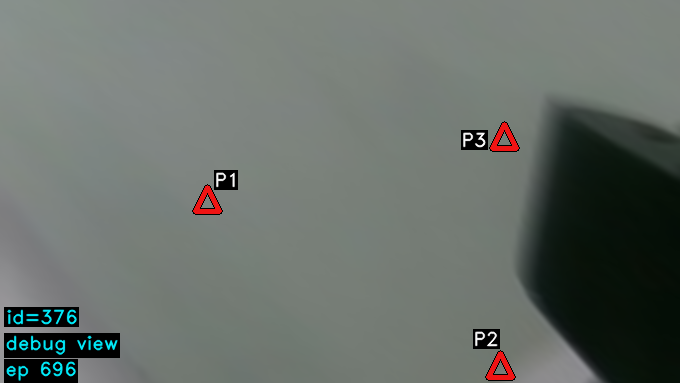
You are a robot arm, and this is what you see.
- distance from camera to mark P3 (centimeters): 17.2
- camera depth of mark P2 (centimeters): 18.2
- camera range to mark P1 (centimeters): 19.6
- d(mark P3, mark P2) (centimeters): 4.6
